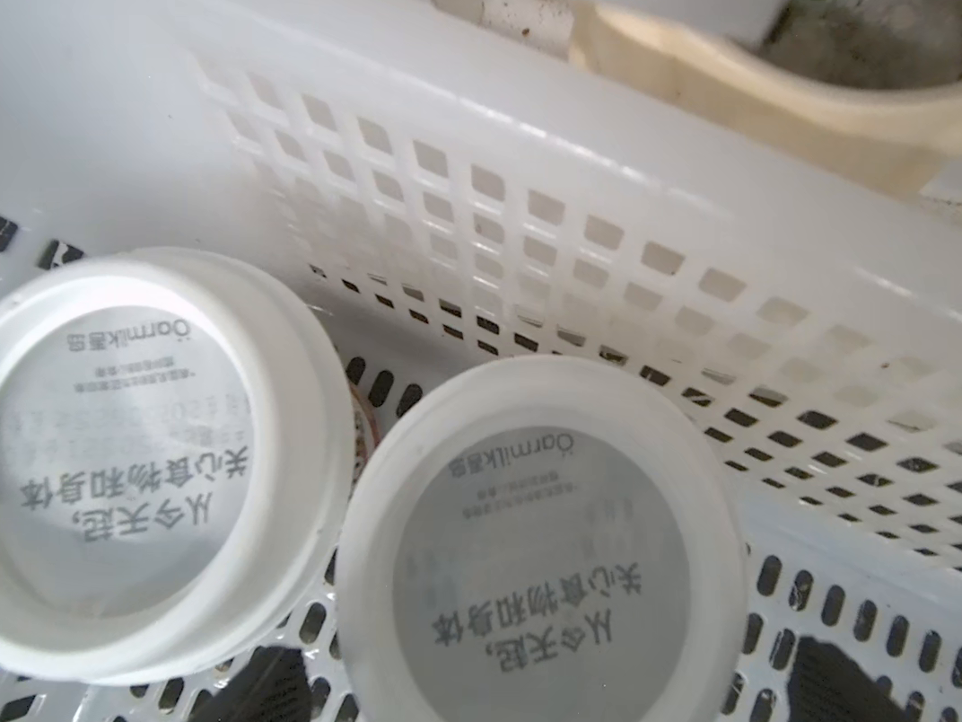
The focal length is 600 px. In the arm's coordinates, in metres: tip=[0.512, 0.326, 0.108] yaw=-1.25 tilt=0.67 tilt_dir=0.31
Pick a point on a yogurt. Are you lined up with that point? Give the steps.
Yogurt: at (543, 532)
Going straight down, the gripper lands at: (553, 663)
Offset right in the image ≈ -0.002 m
Offset up in the image ≈ 0.020 m
Image right, in the arm's axes = (cos(yaw), sin(yaw)) = (cos(-1.25), sin(-1.25)) = (0.315, -0.949)
Image up, in the arm's axes = (-sin(yaw), cos(yaw)) = (0.949, 0.315)
Move = offset right × image right + offset up × image up = -0.002 × (0.315, -0.949) + 0.020 × (0.949, 0.315) = (0.018, 0.008) m
Target = tip + move = (0.512, 0.326) + (0.018, 0.008) = (0.530, 0.334) m
Distance to move = √(0.018² + 0.008²) = 0.01970 m
Lined up (within 0.02 m)? 0.01970 < 0.02, so yes
